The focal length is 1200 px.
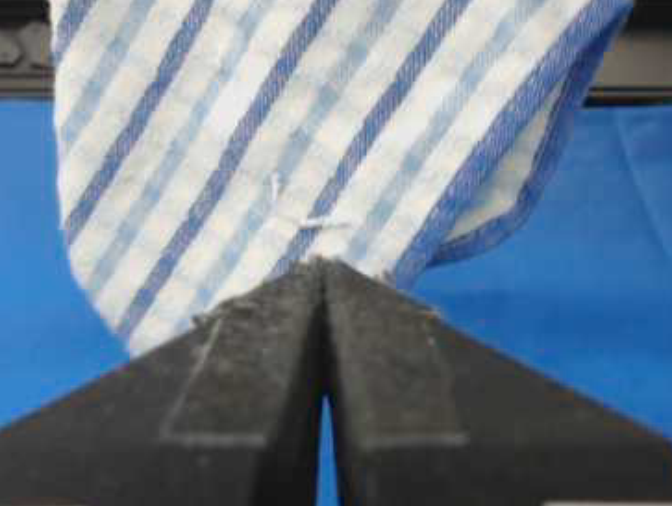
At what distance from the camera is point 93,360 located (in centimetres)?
56.9

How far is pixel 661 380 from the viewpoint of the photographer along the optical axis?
21.86 inches

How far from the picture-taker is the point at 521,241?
2.130 feet

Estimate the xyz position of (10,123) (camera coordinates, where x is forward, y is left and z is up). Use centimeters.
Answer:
(75.8, 20.5, 8.2)

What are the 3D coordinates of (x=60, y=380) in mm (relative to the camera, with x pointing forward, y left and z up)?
(556, 127, -59)

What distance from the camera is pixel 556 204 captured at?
679mm

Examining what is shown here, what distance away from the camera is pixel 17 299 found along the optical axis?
60.7 centimetres

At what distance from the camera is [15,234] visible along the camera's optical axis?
25.78 inches

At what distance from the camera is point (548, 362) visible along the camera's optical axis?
567mm

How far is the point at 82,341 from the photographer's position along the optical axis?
0.579 metres

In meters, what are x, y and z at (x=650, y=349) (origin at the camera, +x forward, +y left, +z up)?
(0.574, -0.150, -0.046)

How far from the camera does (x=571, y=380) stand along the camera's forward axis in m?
0.556
